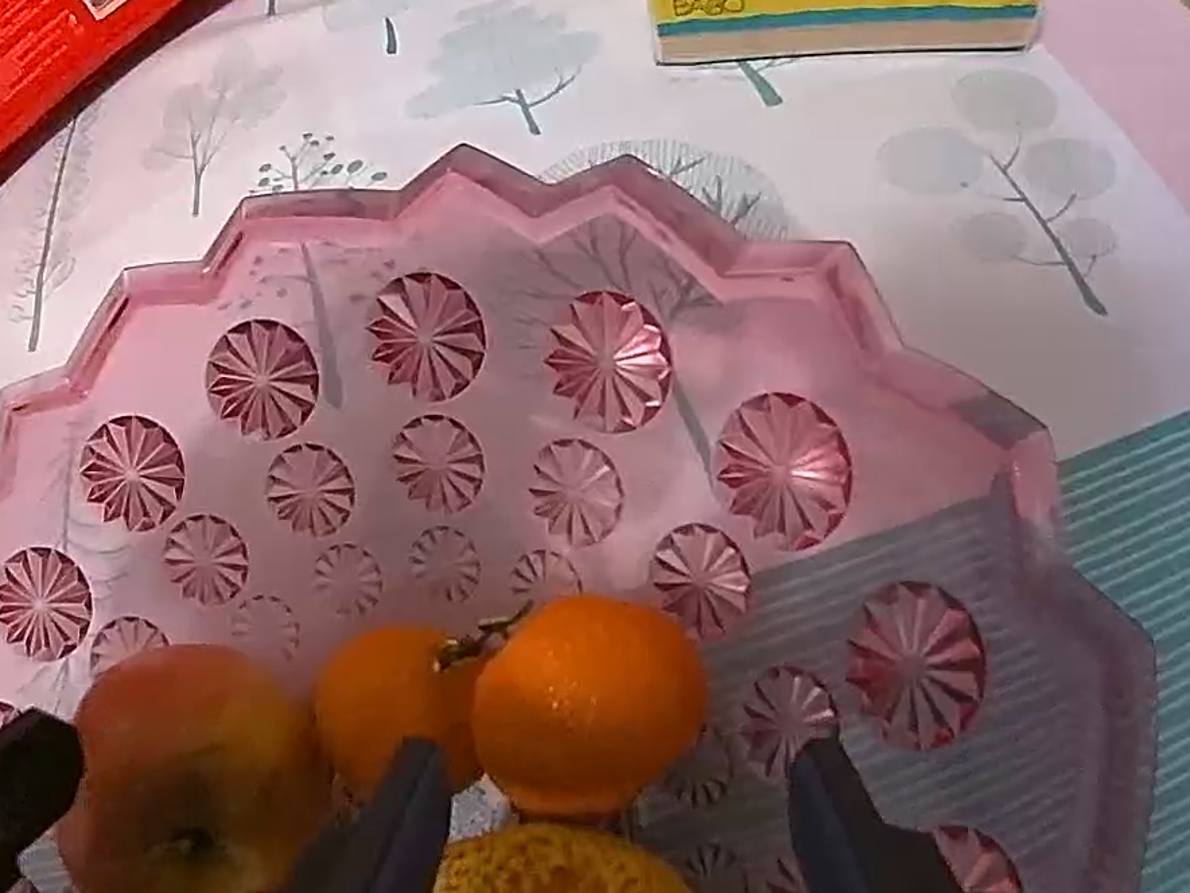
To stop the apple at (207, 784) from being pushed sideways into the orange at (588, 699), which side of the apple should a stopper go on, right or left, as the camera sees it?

right

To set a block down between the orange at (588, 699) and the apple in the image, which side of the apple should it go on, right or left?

right

